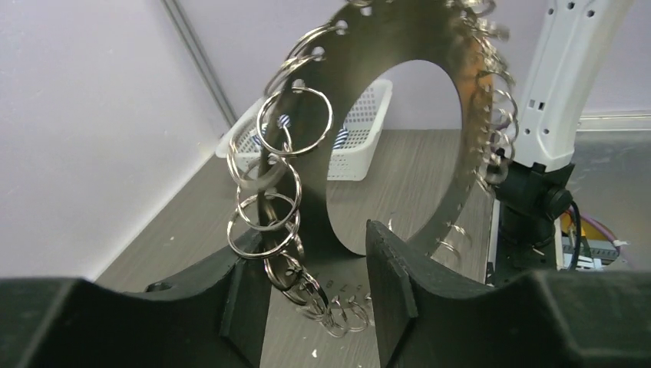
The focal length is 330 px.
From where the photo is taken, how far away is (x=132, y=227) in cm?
75.3

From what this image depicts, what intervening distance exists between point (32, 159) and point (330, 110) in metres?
0.710

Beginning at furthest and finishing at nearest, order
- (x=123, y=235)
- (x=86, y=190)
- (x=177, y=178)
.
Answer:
(x=177, y=178), (x=123, y=235), (x=86, y=190)

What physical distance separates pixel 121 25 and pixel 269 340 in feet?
2.349

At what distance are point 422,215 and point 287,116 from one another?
18.95 inches

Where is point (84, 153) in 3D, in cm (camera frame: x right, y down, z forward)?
(-48.9, -6.6, 66.5)

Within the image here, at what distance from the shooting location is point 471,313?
46 millimetres

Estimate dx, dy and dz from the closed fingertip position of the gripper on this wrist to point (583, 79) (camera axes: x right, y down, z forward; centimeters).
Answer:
(24.5, -11.9, 16.0)

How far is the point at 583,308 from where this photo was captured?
0.032 meters

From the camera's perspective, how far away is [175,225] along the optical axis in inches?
28.54

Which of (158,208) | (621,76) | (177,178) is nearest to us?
(621,76)

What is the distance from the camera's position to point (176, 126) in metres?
0.847

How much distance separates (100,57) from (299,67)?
2.501 feet

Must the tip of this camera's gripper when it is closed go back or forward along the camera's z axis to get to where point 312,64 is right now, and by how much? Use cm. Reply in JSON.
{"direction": "back", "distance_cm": 3.4}

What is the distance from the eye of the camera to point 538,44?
1.069 feet

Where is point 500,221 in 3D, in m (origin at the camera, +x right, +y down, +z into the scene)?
(0.261, 0.053, 0.493)

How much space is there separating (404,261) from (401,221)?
18.83 inches

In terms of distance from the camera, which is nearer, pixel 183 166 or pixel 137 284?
pixel 137 284

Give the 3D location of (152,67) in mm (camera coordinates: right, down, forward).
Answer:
(-410, -281, 780)

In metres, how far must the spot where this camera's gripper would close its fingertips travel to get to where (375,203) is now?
0.467

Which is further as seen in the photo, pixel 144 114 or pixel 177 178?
pixel 177 178

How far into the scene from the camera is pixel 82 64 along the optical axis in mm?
652

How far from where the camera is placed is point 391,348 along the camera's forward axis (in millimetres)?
89

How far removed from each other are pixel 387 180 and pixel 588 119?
0.383m

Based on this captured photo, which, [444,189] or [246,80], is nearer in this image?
[444,189]

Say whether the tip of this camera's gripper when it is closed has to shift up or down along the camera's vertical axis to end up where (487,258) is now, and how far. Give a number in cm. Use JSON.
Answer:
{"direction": "down", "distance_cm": 8.5}

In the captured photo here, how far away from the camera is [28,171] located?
0.590 meters
